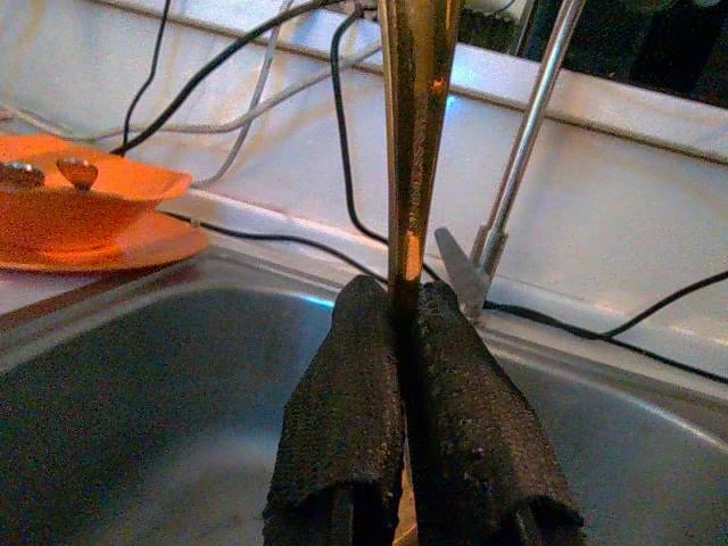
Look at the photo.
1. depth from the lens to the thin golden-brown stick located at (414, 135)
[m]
Around 0.072 m.
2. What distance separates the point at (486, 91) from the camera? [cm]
Around 41.3 cm.
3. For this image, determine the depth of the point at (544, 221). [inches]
Around 17.7 in.
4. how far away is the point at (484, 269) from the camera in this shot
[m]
Around 0.407 m.
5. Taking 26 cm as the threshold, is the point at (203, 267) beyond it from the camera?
Yep.
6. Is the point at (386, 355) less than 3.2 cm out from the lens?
Nope.
